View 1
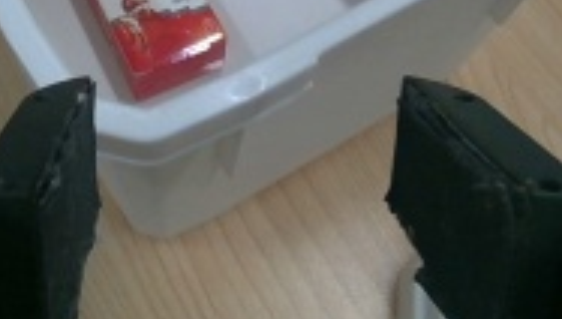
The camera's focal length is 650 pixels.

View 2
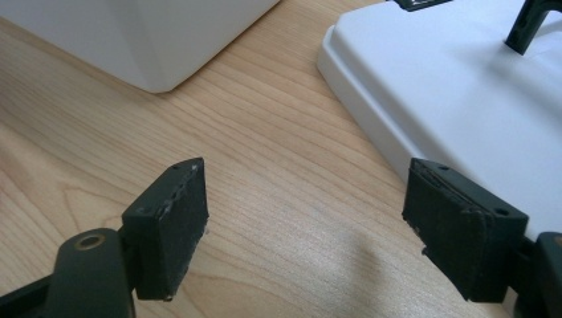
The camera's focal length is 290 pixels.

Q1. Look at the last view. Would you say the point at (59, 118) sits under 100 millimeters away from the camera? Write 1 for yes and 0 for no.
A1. 0

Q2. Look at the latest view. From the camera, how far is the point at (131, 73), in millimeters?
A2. 154 millimeters

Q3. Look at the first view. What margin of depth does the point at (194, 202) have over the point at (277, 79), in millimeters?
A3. 75 millimeters

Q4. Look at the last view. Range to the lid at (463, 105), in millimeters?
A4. 131 millimeters

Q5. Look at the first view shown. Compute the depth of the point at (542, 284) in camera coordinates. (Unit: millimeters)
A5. 79 millimeters

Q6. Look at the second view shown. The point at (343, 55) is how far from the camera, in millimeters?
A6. 158 millimeters

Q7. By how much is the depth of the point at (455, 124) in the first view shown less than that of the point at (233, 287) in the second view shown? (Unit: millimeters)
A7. 23 millimeters

